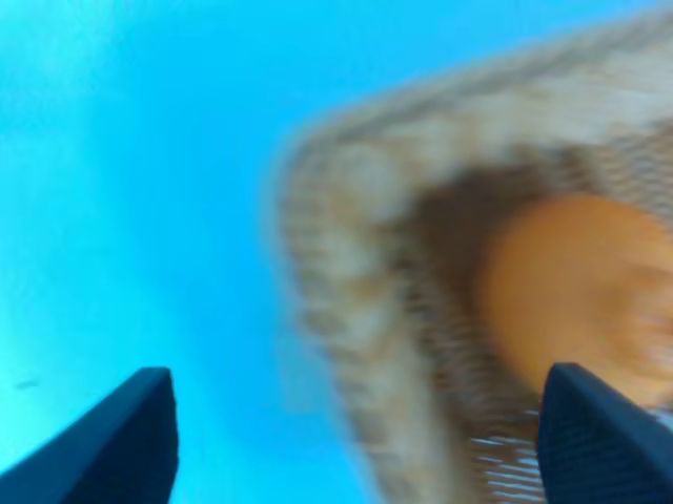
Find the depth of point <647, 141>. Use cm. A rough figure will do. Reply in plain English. The range from the camera to point <647, 141> is 28 cm.
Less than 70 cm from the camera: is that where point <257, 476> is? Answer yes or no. yes
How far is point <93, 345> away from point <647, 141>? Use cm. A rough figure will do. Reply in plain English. Straight-line distance, point <93, 345> to point <647, 141>: 26 cm.
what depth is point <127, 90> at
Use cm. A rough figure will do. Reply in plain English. Looking through the camera, point <127, 90> is about 27 cm away.
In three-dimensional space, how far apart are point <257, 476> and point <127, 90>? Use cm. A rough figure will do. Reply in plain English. Point <257, 476> and point <127, 90> are 18 cm apart.
